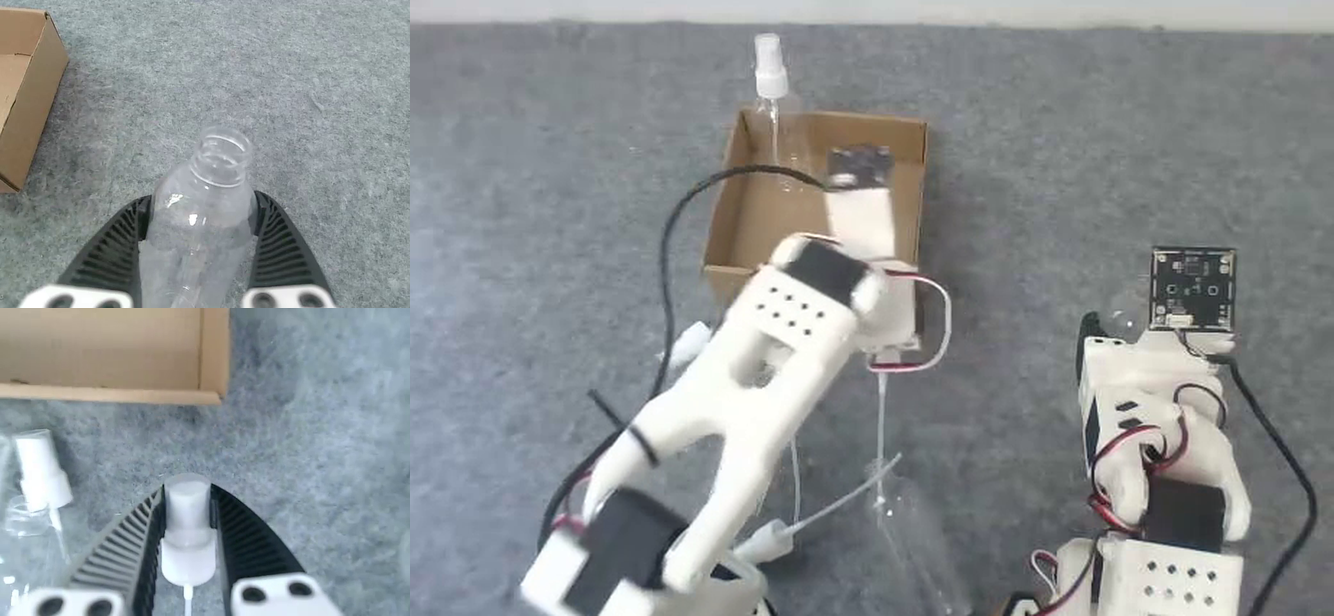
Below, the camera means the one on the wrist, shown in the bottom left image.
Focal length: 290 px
Comparing the point at (271, 498) with the point at (80, 380), the object at greater depth is the point at (271, 498).
From the point at (252, 569) to the point at (73, 483) it is 13.3 centimetres.
Looking through the camera, the point at (31, 551) is about 17.9 centimetres away.
In this image, the depth of the point at (71, 378) is roughly 17.1 centimetres.
Looking through the camera, the point at (252, 569) is about 8.7 centimetres away.
From the lens, the point at (73, 483) is about 17.9 centimetres away.
From the viewpoint of this photo, the point at (63, 369) is 16.9 centimetres away.
